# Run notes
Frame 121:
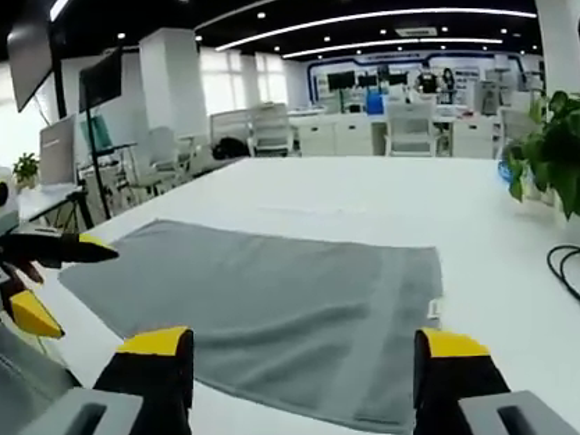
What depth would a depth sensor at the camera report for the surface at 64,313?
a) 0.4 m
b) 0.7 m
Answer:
a) 0.4 m
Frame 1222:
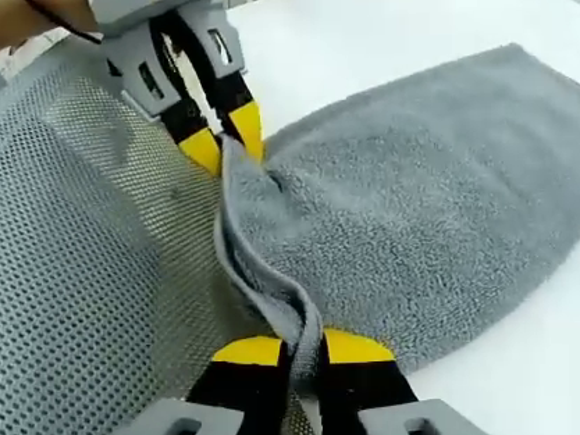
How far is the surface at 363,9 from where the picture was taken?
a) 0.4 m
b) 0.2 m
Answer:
a) 0.4 m
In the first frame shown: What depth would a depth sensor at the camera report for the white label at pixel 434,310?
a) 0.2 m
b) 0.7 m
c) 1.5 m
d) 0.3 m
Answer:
d) 0.3 m
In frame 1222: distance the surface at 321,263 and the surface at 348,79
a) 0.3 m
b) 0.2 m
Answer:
b) 0.2 m
